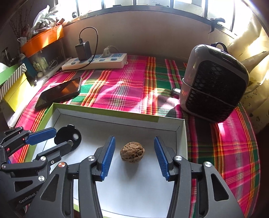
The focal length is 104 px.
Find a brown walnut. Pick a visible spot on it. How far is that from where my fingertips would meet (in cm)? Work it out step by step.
Where the fingertips would meet: pixel (134, 140), depth ≈ 12.9 cm
Brown walnut: pixel (132, 151), depth ≈ 12.1 cm
Forward = object depth - fingertip depth = 12.1 - 12.9 = -0.8 cm
Right of the fingertips ≈ -0.3 cm
Down from the fingertips ≈ 1.2 cm
Total distance = sqrt(forward^2 + right^2 + down^2) = sqrt((-0.8)^2 + (-0.3)^2 + 1.2^2) = 1.5 cm
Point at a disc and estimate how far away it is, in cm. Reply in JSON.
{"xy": [75, 136], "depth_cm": 14.1}
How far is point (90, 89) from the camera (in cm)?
23.4
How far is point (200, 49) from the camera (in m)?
0.104
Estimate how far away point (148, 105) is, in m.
0.199
